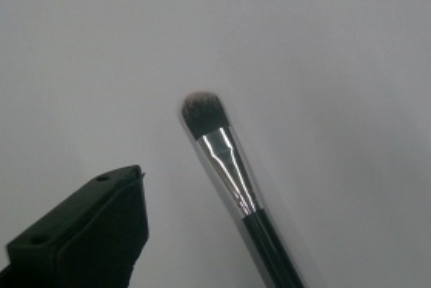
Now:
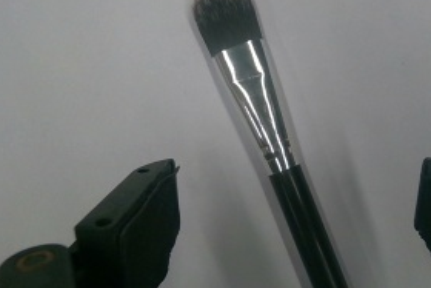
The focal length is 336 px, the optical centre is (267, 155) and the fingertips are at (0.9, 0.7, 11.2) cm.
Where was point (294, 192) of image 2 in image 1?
[262, 229]
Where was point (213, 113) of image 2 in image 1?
[199, 181]
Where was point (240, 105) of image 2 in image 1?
[218, 172]
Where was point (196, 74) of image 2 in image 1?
[185, 155]
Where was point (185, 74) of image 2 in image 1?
[176, 155]
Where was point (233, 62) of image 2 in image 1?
[210, 142]
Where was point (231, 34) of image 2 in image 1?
[208, 125]
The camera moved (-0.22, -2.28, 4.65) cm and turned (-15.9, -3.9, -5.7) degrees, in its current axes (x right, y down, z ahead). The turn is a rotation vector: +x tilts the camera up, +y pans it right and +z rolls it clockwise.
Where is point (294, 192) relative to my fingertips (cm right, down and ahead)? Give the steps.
Same point in image 1: (262, 229)
Lens distortion: small
With the camera's turn undone = (262, 229) rotated by (15.9, 3.9, 5.7) degrees = (282, 135)
Shift in y = 135 − 192 = -57 px
Pixels from centre = 135 − 155 = -20 px
Depth = (focal length × move down − pixels from centre × move ahead) / shift = (336 × (-2.28) − (-20) × 4.65) / (-57) = (-766.08 − (-93)) / (-57) = -673.08 / (-57) = 11.8 cm
Right of the camera = (x − centre x) × depth / focal length = (294 − 267) × 11.8 / 336 = 0.9 cm
Down from the camera = (y − centre y) × depth / focal length = (192 − 155) × 11.8 / 336 = 1.3 cm
Offset = (right, down, depth) − fingertips = (0.9, 1.3, 11.8) − (0.9, 0.7, 11.2) = (0.0, 0.6, 0.6) cm
Is that point where the fingertips would close? yes
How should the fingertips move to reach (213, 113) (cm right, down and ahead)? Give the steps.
Same point in image 1: (199, 181)
Lens distortion: small
With the camera's turn undone = (199, 181) rotated by (15.9, 3.9, 5.7) degrees = (224, 81)
Shift in y = 81 − 113 = -32 px
Pixels from centre = 81 − 155 = -74 px
Depth = (focal length × move down − pixels from centre × move ahead) / shift = (336 × (-2.28) − (-74) × 4.65) / (-32) = (-766.08 − (-344.1)) / (-32) = -421.98 / (-32) = 13.2 cm
Right of the camera = (x − centre x) × depth / focal length = (213 − 267) × 13.2 / 336 = -2.1 cm
Down from the camera = (y − centre y) × depth / focal length = (113 − 155) × 13.2 / 336 = -1.6 cm
Offset = (right, down, depth) − fingertips = (-2.1, -1.6, 13.2) − (0.9, 0.7, 11.2) = (-3.0, -2.3, 2.0) cm
Is that point where the fingertips would close? no
